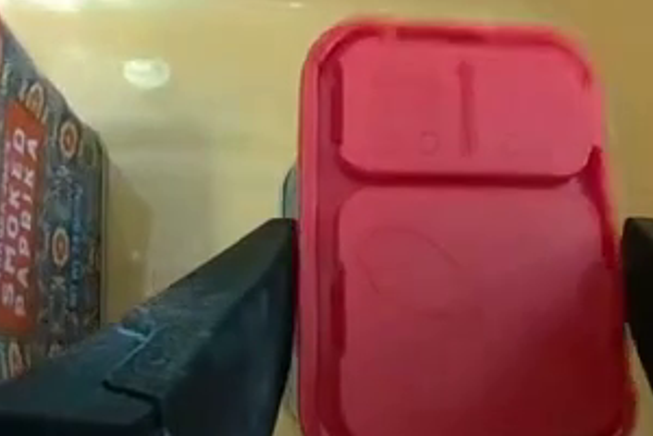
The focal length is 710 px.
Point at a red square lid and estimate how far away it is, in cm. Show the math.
Position in the image: (464, 376)
Edge pixels: (301, 255), (617, 255)
Size in the image = 617 - 301 = 316 px
Physical size ~ 4.5 cm
Distance from the camera = focal length * physical size / size in the image = 710 * 4.5 / 316 = 10.1 cm
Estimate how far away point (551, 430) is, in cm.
9.2
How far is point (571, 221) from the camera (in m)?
0.10
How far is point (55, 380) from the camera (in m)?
0.06
